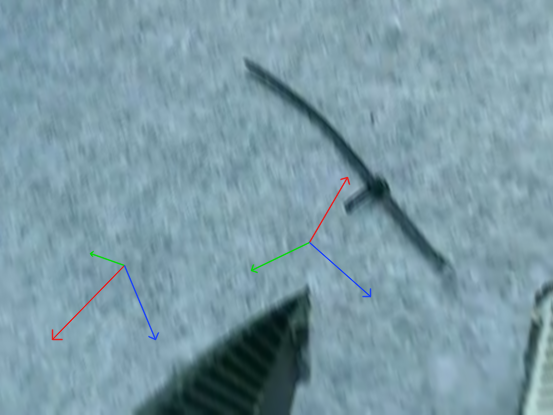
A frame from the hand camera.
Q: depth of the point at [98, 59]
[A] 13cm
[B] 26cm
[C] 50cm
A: B
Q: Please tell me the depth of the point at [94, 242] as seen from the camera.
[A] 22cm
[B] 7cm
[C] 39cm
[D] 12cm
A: A
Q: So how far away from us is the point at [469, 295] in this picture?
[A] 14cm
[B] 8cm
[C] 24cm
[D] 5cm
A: A
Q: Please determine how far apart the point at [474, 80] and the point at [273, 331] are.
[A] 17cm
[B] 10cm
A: B
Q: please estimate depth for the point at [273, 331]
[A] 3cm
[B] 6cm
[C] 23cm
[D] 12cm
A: D
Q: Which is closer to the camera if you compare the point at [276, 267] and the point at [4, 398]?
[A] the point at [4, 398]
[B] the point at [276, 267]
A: B
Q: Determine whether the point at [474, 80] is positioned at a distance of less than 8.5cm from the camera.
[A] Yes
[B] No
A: B
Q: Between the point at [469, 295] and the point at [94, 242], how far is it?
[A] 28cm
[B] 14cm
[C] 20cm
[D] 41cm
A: B
